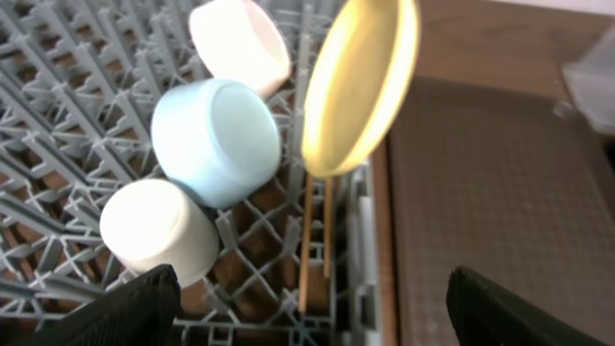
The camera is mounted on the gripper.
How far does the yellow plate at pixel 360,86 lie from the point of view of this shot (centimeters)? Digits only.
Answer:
29.8
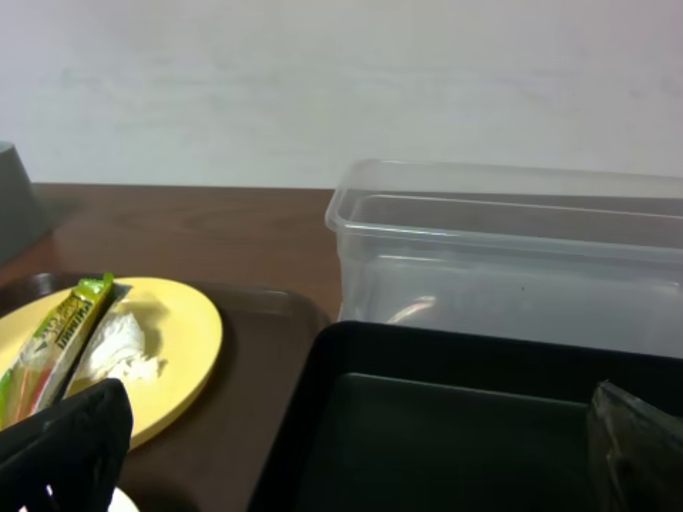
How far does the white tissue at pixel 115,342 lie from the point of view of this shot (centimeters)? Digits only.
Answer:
32.8
